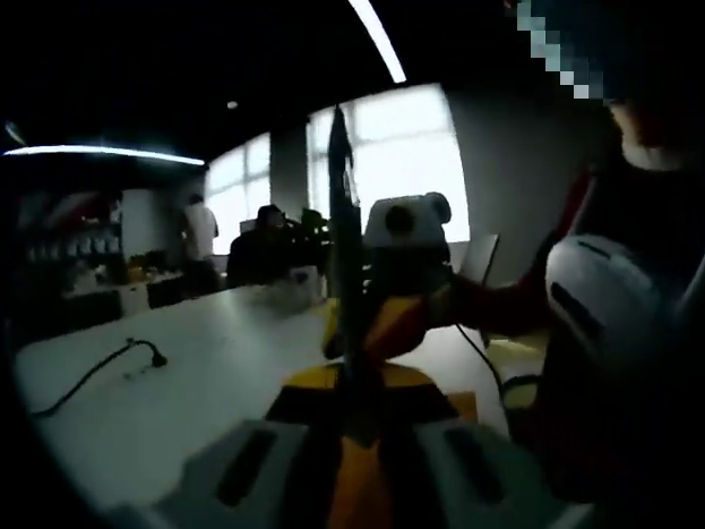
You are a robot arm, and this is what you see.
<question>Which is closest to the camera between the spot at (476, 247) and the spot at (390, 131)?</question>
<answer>the spot at (476, 247)</answer>
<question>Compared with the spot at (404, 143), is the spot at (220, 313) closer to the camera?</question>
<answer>yes</answer>
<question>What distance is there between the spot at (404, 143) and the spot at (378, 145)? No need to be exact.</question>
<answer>0.3 m</answer>
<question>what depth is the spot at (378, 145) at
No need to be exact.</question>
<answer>2.6 m</answer>
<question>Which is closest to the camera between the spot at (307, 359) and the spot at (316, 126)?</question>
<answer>the spot at (307, 359)</answer>
